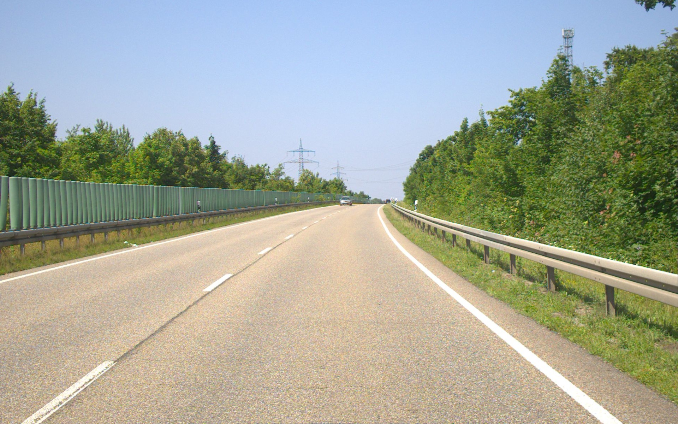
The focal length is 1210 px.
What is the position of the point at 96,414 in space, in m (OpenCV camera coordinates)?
(-1.63, 1.39, 8.19)

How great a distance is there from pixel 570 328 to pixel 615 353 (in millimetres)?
2099

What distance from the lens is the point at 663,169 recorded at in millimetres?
25723

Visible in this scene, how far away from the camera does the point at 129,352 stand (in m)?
11.5

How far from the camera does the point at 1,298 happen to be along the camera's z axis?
1732 centimetres

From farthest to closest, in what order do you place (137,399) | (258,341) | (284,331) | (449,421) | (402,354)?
(284,331)
(258,341)
(402,354)
(137,399)
(449,421)

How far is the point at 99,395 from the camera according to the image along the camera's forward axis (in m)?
8.96

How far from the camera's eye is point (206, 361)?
10.9m

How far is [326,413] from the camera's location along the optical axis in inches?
327

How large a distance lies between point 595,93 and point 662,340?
103 ft

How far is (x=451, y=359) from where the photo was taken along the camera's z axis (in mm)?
11035

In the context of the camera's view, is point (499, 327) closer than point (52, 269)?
Yes

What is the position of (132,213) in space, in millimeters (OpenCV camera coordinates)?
(-6863, 195, 40735)

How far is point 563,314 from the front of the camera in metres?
15.4

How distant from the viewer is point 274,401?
8.93 m

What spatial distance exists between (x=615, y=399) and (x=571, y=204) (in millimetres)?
25450

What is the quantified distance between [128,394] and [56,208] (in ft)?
72.7

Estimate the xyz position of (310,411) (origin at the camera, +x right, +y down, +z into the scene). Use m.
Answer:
(-0.18, 1.40, 8.37)

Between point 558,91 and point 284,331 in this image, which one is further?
point 558,91

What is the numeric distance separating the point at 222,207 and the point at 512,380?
5551 cm

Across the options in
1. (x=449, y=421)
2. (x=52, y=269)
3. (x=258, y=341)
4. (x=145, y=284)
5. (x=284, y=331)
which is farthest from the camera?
(x=52, y=269)

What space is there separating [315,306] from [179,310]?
186 centimetres

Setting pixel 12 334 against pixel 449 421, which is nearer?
pixel 449 421
